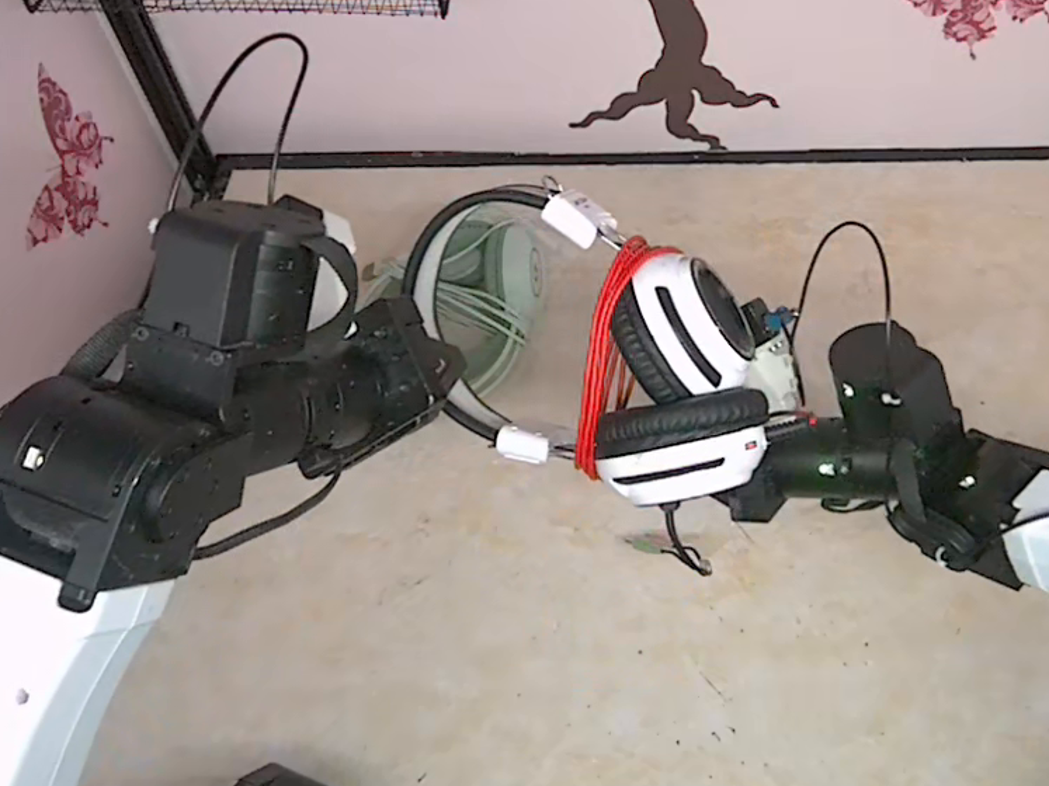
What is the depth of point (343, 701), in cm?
85.4
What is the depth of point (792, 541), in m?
0.93
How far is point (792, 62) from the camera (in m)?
1.19
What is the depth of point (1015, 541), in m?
0.59
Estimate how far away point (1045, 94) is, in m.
1.22
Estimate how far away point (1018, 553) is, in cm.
59.5
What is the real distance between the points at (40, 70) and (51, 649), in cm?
75.1
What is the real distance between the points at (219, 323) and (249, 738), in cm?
56.7
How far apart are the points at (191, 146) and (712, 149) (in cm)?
62.7
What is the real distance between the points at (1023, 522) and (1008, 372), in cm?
48.2
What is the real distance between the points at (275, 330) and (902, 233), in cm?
85.3
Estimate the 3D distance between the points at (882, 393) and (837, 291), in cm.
47.8
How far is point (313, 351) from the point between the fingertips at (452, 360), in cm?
13.5
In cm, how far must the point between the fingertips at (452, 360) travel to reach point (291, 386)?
16.6
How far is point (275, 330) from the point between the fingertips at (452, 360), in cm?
19.8
